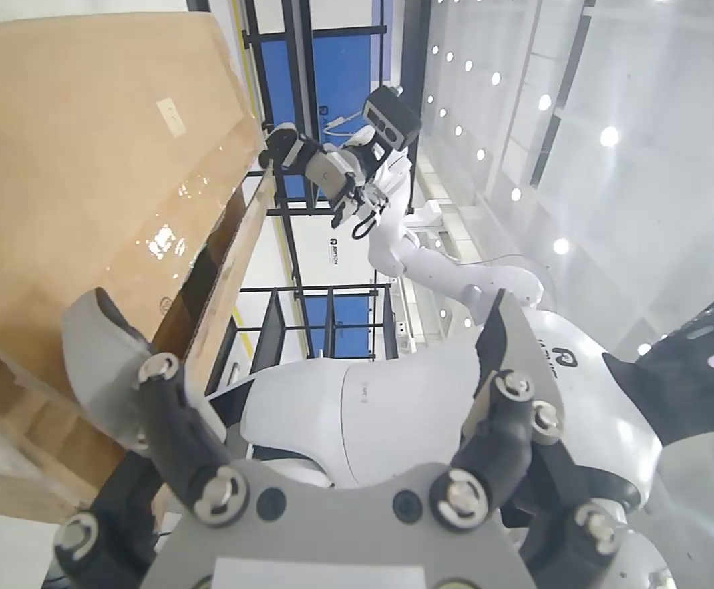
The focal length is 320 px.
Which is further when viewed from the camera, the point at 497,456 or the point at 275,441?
the point at 275,441

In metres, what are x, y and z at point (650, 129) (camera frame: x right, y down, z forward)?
(3.053, -1.700, 3.171)

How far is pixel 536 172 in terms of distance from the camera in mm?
4621

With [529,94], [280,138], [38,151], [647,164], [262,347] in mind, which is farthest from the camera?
[529,94]

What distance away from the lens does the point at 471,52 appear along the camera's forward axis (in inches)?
196.55

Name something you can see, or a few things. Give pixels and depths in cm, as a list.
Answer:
- box [80,155]: 11.3 cm

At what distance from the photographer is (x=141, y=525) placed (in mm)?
73

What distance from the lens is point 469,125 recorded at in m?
5.437

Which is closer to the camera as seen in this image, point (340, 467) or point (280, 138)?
point (280, 138)

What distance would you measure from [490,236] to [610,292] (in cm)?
181.5

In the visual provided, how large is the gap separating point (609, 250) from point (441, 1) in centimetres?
488.1

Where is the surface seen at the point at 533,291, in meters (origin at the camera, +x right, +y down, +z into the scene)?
(0.343, -0.006, 0.633)

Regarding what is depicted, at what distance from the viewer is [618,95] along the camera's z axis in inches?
132.44

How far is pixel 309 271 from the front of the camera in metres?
3.771

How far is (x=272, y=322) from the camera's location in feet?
5.708

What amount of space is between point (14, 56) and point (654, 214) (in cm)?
471.0

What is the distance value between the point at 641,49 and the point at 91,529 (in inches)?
193.37

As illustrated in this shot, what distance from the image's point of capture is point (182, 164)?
187 mm
